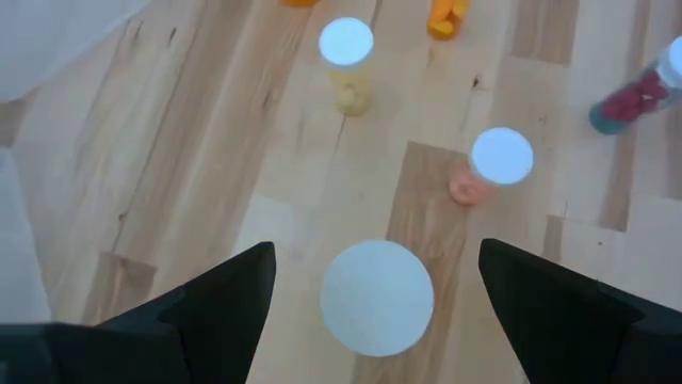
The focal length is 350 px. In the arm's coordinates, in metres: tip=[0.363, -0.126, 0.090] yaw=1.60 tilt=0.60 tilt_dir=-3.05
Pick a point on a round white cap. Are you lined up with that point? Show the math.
Round white cap: at (377, 288)
Going straight down, the gripper lands at: (372, 261)
Gap right in the image ≈ 0.002 m
Gap up in the image ≈ -0.011 m
Image right, in the arm's axes = (cos(yaw), sin(yaw)) = (cos(1.60), sin(1.60)) = (-0.029, 1.000)
Image up, in the arm's axes = (-sin(yaw), cos(yaw)) = (-1.000, -0.029)
Move = gap right × image right + gap up × image up = 0.002 × (-0.029, 1.000) + (-0.011) × (-1.000, -0.029) = (0.011, 0.002) m
New position = tip + move = (0.363, -0.126) + (0.011, 0.002) = (0.374, -0.124) m
Distance to move = √(0.011² + 0.002²) = 0.011 m
Lined up (within 0.02 m)? 0.011 < 0.02, so yes
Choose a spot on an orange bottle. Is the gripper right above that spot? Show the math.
Orange bottle: at (441, 32)
Going straight down, the gripper lands at: (372, 261)
Gap right in the image ≈ 0.050 m
Gap up in the image ≈ 0.152 m
Image right, in the arm's axes = (cos(yaw), sin(yaw)) = (cos(1.60), sin(1.60)) = (-0.029, 1.000)
Image up, in the arm's axes = (-sin(yaw), cos(yaw)) = (-1.000, -0.029)
Move = gap right × image right + gap up × image up = 0.050 × (-0.029, 1.000) + 0.152 × (-1.000, -0.029) = (-0.153, 0.046) m
New position = tip + move = (0.363, -0.126) + (-0.153, 0.046) = (0.210, -0.080) m
Distance to move = √((-0.153)² + 0.046²) = 0.160 m
Lined up (within 0.02 m)? 0.160 ≥ 0.02, so no
